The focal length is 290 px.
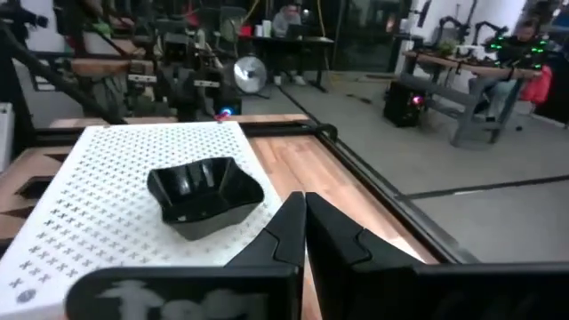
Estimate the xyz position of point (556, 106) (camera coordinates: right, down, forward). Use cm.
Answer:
(365.4, -69.9, 386.1)

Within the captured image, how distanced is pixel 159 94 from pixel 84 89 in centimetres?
125.8

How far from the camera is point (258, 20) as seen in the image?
4.027m

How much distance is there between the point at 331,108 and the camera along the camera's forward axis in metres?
3.895

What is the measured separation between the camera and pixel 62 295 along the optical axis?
0.193 metres

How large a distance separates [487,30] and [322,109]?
80.58 inches

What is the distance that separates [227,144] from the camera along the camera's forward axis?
0.422 meters

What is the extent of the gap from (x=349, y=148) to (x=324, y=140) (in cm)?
209.2

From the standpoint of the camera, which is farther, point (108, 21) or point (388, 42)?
point (388, 42)

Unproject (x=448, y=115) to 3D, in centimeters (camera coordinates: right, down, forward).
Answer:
(189.8, -49.9, 332.5)

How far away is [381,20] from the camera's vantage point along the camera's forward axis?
481.0 cm

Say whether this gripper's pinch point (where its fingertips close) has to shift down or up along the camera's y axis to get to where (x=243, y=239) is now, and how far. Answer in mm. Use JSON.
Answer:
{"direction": "down", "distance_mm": 52}

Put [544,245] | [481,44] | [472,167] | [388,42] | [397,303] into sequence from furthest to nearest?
1. [388,42]
2. [481,44]
3. [472,167]
4. [544,245]
5. [397,303]

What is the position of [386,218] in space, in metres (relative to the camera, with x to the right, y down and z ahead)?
(0.195, 0.113, 0.552)

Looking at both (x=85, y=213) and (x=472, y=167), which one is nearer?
(x=85, y=213)

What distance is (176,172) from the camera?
0.922ft

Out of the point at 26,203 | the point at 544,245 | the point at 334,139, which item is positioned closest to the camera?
the point at 26,203

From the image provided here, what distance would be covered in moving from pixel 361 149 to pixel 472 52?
1.788 metres

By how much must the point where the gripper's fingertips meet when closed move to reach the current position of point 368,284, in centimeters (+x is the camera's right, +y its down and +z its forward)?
(0.6, 0.6, -5.4)

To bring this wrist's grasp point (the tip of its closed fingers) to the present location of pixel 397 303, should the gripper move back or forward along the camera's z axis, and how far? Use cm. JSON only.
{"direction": "back", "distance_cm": 6.5}

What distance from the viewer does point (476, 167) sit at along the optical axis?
2707mm

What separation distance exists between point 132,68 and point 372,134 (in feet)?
8.064

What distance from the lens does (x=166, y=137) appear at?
0.425m

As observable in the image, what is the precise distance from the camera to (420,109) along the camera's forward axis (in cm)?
340.8

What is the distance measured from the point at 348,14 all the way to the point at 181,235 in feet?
16.863

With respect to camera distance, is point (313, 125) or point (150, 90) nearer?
point (150, 90)

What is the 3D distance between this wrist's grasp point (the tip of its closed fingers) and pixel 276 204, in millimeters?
199
